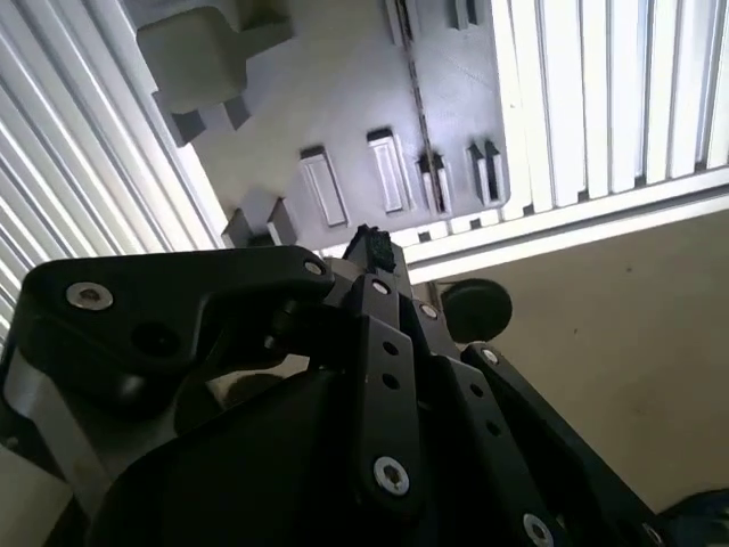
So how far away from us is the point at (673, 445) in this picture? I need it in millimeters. The depth is 1651 mm.
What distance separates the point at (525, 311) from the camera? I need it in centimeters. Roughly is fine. I'd say 134 cm.
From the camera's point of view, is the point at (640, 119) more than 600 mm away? no
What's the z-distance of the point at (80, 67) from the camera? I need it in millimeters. The point at (80, 67) sits about 287 mm away.
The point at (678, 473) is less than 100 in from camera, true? yes
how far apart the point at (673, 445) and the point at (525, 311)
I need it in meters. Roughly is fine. About 0.90 m.
